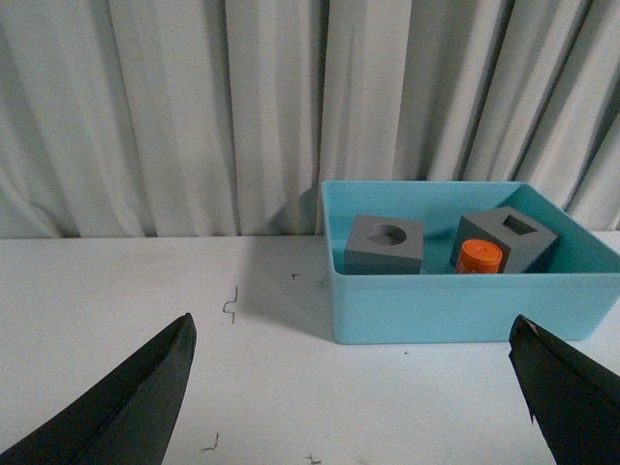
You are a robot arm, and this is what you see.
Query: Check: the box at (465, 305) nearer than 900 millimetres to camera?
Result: Yes.
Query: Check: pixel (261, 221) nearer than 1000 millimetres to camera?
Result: Yes.
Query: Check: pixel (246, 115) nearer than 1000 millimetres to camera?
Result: Yes.
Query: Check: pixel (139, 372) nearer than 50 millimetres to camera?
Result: No.
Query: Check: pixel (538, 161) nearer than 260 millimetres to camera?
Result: No.
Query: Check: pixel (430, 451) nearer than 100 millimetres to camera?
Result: No.
